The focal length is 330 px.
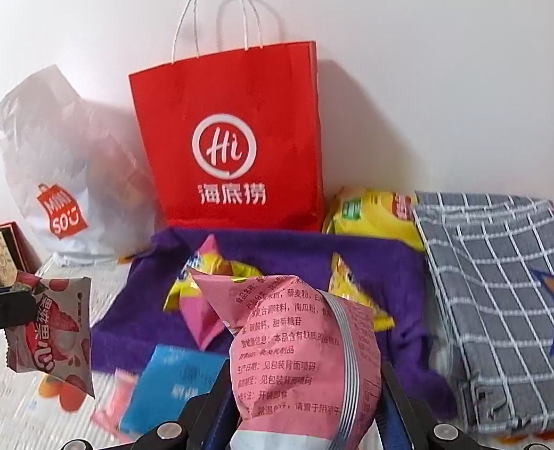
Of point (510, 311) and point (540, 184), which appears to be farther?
point (540, 184)

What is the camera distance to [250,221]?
43.9cm

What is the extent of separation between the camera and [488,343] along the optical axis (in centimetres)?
23.5

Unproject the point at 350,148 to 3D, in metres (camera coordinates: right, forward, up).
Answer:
(0.107, 0.477, 0.117)

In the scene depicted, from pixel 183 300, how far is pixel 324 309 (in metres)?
0.275

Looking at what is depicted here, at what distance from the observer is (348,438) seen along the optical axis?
0.069m

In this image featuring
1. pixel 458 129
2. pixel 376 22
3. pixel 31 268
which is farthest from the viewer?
pixel 31 268

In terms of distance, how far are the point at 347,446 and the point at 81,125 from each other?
1.570 ft

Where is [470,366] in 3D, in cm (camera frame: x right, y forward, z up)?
(16.1, 22.0, -11.3)

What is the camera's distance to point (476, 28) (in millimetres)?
336

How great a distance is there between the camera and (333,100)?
444 mm

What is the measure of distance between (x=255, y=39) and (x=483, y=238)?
16.21 inches

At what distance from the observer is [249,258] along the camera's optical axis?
43.5 cm

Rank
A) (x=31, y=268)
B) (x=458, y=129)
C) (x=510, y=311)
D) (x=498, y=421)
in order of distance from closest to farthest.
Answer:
1. (x=498, y=421)
2. (x=510, y=311)
3. (x=458, y=129)
4. (x=31, y=268)

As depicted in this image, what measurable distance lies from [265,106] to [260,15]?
16.6 centimetres

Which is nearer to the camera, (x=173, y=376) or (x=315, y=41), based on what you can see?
(x=173, y=376)

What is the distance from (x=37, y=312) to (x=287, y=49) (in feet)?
1.032

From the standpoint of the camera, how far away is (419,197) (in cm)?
43.5

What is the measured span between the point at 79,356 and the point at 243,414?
12.6 centimetres

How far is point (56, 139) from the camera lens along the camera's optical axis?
0.357 meters

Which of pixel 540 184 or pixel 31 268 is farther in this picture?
pixel 31 268

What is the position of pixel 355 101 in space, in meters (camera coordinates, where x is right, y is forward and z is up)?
(0.107, 0.439, 0.180)

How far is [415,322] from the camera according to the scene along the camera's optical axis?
0.271 m
